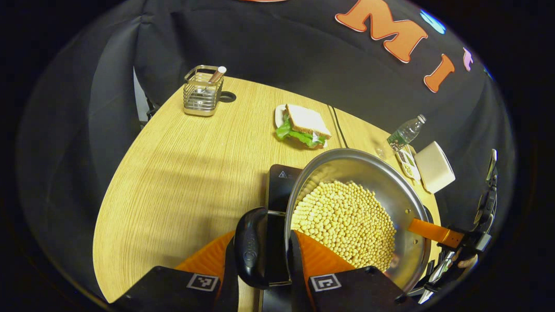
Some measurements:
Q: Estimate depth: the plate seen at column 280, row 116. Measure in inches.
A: 14 inches
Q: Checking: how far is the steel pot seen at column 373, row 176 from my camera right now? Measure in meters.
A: 0.23 meters
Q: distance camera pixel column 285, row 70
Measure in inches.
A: 18 inches
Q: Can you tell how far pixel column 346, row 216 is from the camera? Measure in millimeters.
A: 193 millimeters
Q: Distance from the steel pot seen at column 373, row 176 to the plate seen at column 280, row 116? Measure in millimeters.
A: 235 millimeters
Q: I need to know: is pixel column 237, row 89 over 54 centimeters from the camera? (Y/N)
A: N
